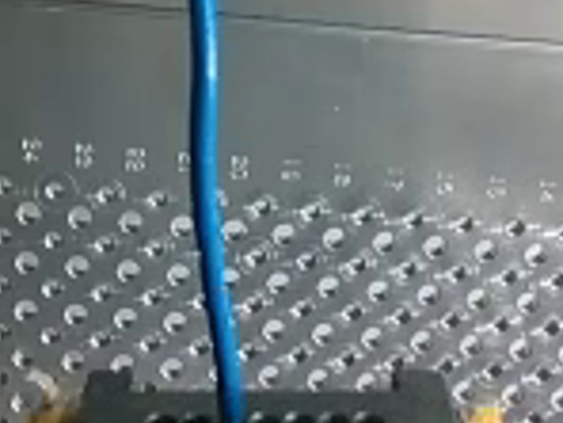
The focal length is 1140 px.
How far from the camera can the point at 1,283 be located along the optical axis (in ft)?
1.483

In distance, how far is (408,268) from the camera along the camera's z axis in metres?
0.457

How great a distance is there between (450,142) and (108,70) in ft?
0.434

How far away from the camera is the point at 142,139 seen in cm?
43.7

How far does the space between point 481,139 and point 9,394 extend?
0.213m

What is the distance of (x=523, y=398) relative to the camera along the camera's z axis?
46.8cm

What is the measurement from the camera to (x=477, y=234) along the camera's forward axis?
450 mm

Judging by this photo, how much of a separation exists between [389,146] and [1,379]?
0.182m

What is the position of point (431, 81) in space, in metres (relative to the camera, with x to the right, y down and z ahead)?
(0.056, -0.048, 0.435)

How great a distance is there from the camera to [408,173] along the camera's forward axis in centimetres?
44.3

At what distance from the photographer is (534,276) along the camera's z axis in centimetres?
45.5

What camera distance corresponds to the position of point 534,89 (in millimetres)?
437

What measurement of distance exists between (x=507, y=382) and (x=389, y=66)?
138 mm

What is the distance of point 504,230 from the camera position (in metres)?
0.450

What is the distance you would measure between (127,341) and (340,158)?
0.112 m

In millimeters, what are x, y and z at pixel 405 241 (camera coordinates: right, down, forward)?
(48, 12, 450)

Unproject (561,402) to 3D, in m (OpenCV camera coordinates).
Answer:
(0.115, 0.078, 0.471)
